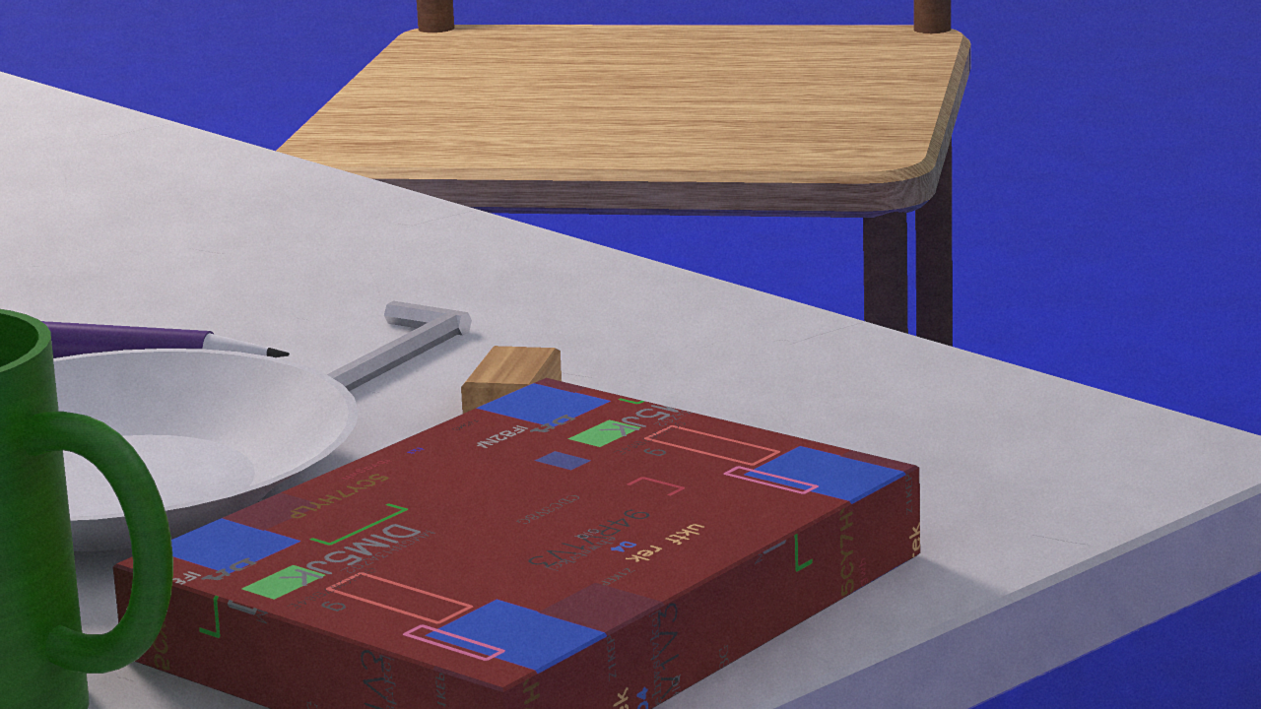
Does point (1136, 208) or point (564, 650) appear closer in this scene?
point (564, 650)

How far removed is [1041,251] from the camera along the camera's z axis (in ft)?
10.767

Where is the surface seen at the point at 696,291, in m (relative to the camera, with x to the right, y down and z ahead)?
(0.025, -0.023, 1.125)

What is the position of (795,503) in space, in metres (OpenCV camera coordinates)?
(0.046, 0.041, 0.847)

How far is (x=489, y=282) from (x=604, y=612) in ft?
1.246

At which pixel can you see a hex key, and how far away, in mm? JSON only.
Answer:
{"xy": [406, 346], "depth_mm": 1060}

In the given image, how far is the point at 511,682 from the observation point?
74.3 centimetres

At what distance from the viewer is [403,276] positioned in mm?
1158

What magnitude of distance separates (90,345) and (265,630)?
0.992ft

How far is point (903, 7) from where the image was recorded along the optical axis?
14.573 ft

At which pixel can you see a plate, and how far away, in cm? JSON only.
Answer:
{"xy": [196, 431], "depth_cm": 98.8}

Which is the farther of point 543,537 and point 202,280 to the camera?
point 202,280

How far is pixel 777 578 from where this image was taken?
82.5 centimetres

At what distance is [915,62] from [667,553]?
4.581 ft

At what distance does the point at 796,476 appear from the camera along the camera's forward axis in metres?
0.867

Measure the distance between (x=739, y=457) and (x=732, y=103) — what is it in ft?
3.990

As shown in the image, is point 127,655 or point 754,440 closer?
point 127,655

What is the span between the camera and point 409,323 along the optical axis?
3.600 ft

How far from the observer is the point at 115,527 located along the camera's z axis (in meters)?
0.887
